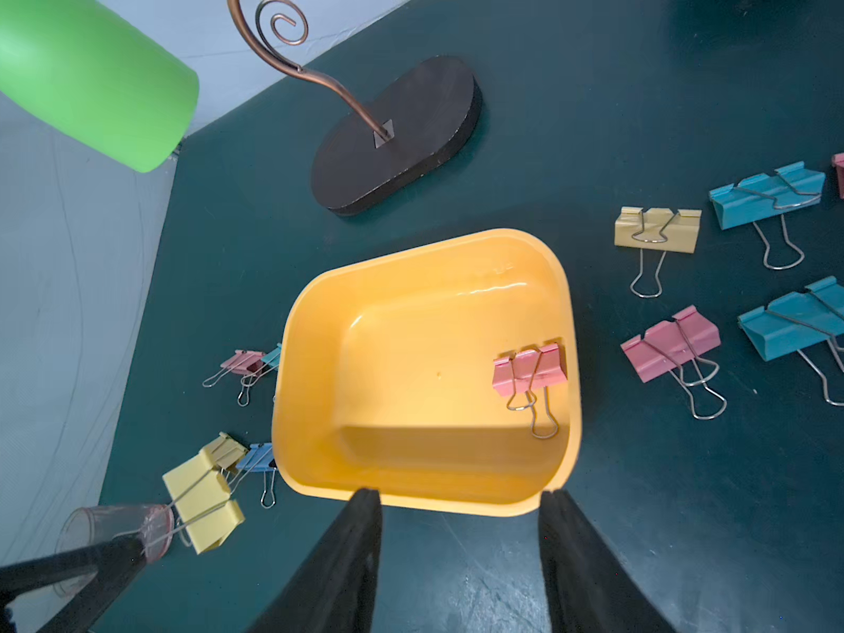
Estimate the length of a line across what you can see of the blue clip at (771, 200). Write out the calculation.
True size ≈ 2.8 cm
Endpoints: (764, 174), (775, 215)
Size in the image = √((775 − 764)² + (215 − 174)²) = 42 px
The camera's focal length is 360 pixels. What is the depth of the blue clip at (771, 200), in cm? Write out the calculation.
Depth = focal length × true size / size in the image = 360 × 2.8 / 42 = 24.0 cm
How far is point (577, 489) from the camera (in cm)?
24.4
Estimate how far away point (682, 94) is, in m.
0.282
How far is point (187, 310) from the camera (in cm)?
52.4
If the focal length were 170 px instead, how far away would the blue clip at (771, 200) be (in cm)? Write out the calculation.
Depth = focal length × true size / size in the image = 170 × 2.8 / 42 = 11.3 cm
